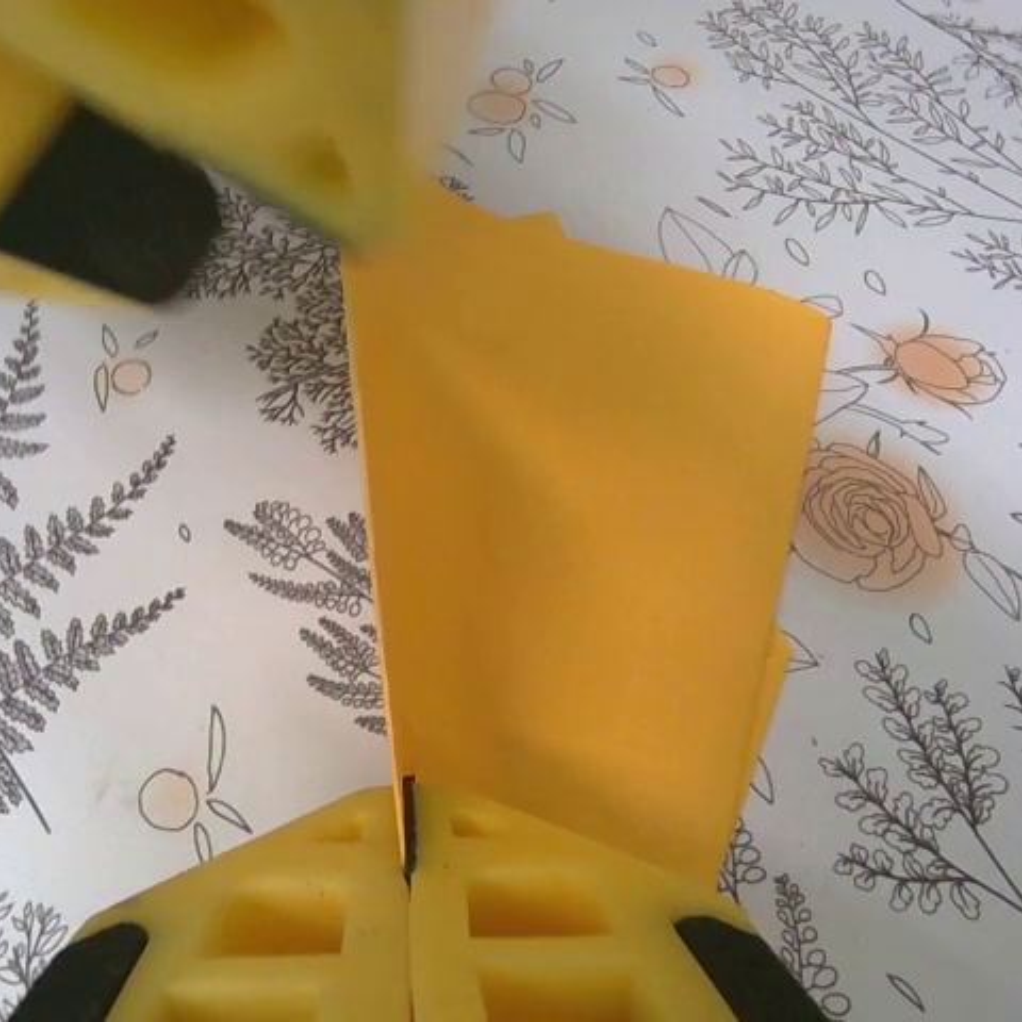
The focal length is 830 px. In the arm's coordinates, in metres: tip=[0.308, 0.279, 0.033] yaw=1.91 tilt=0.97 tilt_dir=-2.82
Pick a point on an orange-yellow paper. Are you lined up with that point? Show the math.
Orange-yellow paper: pixel (588, 416)
Spot straight below the gripper: (403, 853)
Error right in the image ≈ 0.032 m
Error up in the image ≈ 0.065 m
Image right, in the arm's axes = (cos(yaw), sin(yaw)) = (cos(1.91), sin(1.91)) = (-0.333, 0.943)
Image up, in the arm's axes = (-sin(yaw), cos(yaw)) = (-0.943, -0.333)
Move = error right × image right + error up × image up = 0.032 × (-0.333, 0.943) + 0.065 × (-0.943, -0.333) = (-0.072, 0.009) m
Target = tip + move = (0.308, 0.279) + (-0.072, 0.009) = (0.236, 0.288) m
Distance to move = √((-0.072)² + 0.009²) = 0.073 m
Lined up (within 0.02 m)? 0.073 ≥ 0.02, so no
